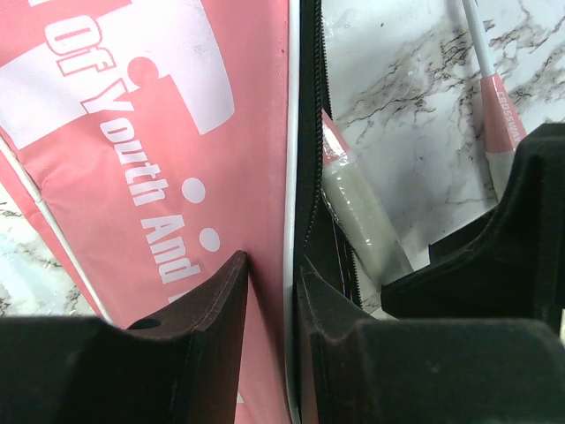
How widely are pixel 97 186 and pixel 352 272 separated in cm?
14.6

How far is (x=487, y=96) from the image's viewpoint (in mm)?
203

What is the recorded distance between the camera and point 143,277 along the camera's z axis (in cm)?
17.4

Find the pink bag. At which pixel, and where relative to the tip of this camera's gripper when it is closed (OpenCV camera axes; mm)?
[132, 132], offset (-65, -58, 13)

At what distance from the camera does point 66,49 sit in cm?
14.9

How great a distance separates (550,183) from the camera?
0.295 feet

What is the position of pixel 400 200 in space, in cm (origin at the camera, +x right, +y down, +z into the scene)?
(7.2, -0.9, 21.6)

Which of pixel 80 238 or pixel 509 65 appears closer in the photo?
pixel 80 238

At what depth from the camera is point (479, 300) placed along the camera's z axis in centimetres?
13.4

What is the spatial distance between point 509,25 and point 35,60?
0.26 meters

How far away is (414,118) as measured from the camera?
0.677 ft

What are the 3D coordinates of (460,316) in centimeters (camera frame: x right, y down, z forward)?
(7.5, 4.3, 14.6)

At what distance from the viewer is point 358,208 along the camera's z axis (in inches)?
7.08

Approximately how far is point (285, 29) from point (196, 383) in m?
0.12

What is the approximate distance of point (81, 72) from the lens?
0.499ft

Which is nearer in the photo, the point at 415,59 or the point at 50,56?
the point at 50,56

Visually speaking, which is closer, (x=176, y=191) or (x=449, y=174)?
(x=176, y=191)

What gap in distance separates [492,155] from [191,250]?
190 mm
